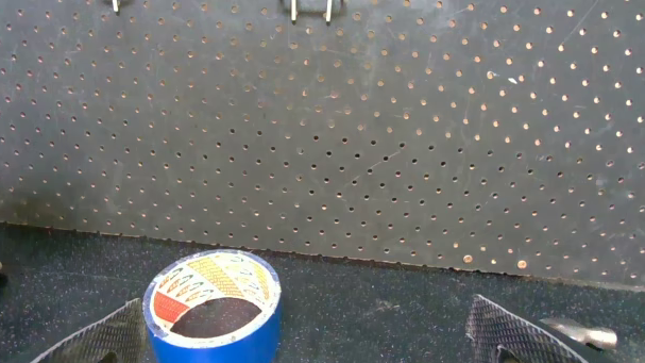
- How far is the tape roll at pixel 214,294 from where the picture was taken in cm? Round it. Just the number.
= 29
- For alignment with the tape roll at pixel 214,294, would you move the gripper left or right?
= left
